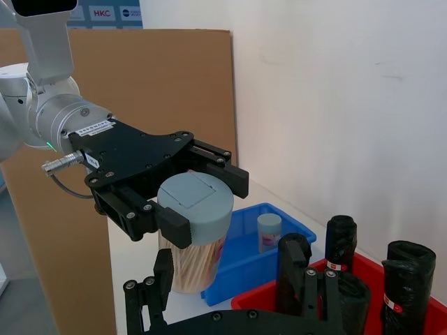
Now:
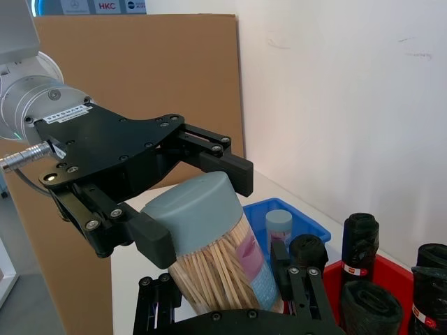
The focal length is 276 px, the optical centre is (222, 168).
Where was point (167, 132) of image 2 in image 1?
[180, 146]
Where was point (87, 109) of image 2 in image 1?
[111, 124]
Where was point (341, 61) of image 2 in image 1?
[326, 78]
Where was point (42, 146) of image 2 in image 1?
[76, 155]
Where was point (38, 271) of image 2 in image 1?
[29, 276]
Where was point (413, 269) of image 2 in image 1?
[383, 262]
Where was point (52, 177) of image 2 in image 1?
[95, 180]
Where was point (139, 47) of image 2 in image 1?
[139, 59]
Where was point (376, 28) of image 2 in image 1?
[356, 51]
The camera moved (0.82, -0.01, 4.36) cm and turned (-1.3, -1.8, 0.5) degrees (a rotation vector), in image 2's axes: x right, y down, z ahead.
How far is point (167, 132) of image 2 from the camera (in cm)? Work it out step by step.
Same point in image 1: (180, 146)
Lens distortion: small
Without the rotation = (180, 146) rotated by (1.3, 1.8, -0.5) degrees = (189, 140)
Parallax in x = 189 − 167 = 22 px
Pixels from centre = 189 − 222 = -33 px
Depth = (focal length × move right − pixels from centre × move ahead) / parallax = (276 × 0.82 − (-33) × 4.36) / 22 = (226.32 − (-143.88)) / 22 = 370.2 / 22 = 16.8 cm
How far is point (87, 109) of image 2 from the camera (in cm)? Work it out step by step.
Same point in image 1: (111, 124)
Lens distortion: small
Without the rotation = (111, 124) rotated by (1.3, 1.8, -0.5) degrees = (120, 119)
Parallax in x = 120 − 87 = 33 px
Pixels from centre = 120 − 222 = -102 px
Depth = (focal length × move right − pixels from centre × move ahead) / parallax = (276 × 0.82 − (-102) × 4.36) / 33 = (226.32 − (-444.72)) / 33 = 671.04 / 33 = 20.3 cm
